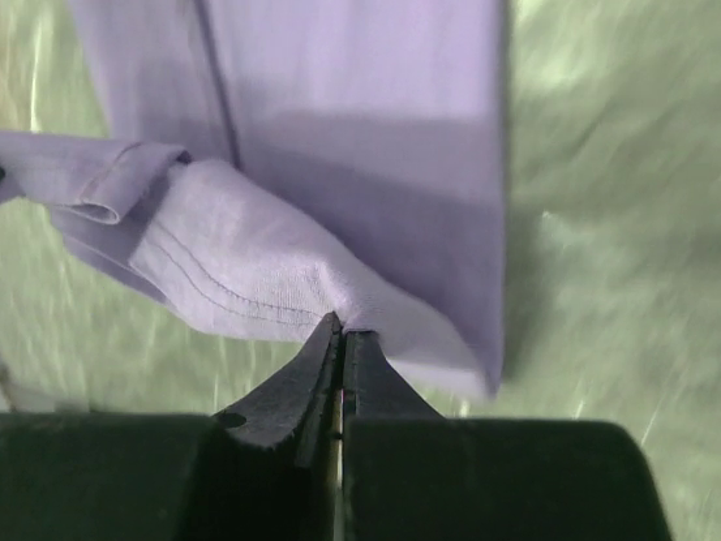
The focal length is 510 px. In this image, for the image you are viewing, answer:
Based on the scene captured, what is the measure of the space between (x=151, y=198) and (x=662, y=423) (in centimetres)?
21.9

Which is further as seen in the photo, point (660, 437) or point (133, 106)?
point (133, 106)

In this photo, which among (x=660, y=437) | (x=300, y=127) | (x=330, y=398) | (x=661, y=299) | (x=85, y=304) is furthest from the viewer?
(x=85, y=304)

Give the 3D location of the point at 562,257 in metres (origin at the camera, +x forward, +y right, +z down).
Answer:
(0.179, 0.071, -0.005)

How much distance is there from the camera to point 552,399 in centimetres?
20.7

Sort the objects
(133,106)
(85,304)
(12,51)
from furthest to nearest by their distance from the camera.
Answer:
(85,304)
(12,51)
(133,106)

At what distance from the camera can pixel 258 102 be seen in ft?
0.75

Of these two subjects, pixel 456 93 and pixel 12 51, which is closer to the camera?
pixel 456 93

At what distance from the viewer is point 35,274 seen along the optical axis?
474mm

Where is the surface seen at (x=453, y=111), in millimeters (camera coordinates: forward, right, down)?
(180, 33, -56)

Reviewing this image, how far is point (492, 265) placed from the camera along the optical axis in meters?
0.20

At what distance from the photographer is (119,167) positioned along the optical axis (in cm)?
20.6

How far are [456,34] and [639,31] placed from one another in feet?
0.18

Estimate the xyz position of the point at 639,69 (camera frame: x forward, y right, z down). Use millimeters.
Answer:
(143, 79, -57)

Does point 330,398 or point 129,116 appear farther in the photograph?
point 129,116

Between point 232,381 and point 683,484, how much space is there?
0.26 metres

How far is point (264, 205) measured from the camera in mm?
201

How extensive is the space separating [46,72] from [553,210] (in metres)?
0.32

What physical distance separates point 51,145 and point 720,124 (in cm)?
24.7

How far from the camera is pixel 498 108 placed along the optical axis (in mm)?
170

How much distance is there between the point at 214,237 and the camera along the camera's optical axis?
0.20 metres

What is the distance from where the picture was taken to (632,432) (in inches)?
7.56

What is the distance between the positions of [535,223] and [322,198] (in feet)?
0.31
